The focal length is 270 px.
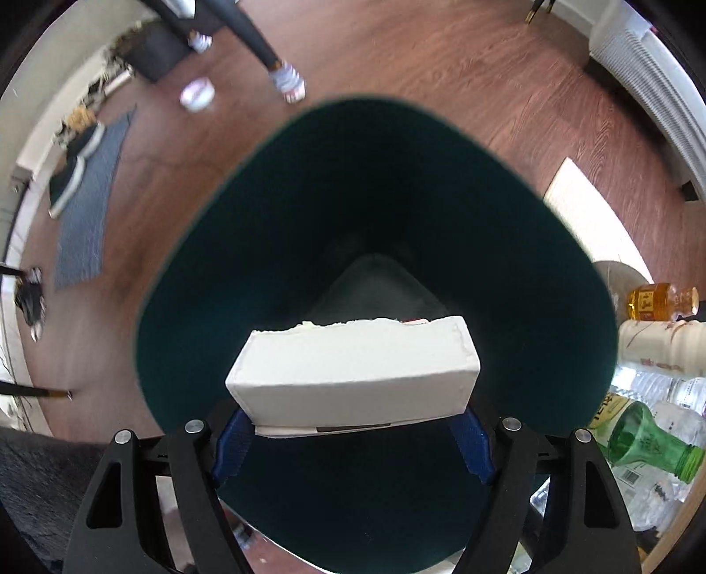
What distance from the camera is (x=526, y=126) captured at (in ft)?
1.253

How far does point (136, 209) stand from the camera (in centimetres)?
44.8

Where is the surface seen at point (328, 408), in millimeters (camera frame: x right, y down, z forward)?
(-7, 33, 76)

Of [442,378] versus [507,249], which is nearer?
[442,378]

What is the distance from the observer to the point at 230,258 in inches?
5.88

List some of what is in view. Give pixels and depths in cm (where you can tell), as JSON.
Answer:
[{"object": "cream bottle", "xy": [662, 347]}, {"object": "dark green bin", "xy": [198, 247], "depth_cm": 11.9}, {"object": "green glass bottle", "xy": [648, 442]}, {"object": "white cardboard box", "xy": [353, 370], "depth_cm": 7.3}, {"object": "amber bottle", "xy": [662, 303]}]

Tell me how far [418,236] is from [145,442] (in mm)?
266

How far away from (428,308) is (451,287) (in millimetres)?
61

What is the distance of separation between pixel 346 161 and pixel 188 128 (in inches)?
21.96

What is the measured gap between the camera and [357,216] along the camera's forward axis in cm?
25.1

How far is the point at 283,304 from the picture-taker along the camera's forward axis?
278mm

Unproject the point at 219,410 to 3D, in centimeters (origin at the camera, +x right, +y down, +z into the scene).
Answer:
(-4.6, 3.9, 8.0)

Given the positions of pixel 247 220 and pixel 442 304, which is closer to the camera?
pixel 247 220

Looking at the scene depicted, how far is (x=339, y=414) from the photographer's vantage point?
7.8cm

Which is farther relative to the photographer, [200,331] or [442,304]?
[442,304]

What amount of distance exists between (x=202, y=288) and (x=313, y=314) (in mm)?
240

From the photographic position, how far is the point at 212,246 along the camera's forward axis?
0.421ft

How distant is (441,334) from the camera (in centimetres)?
8.0
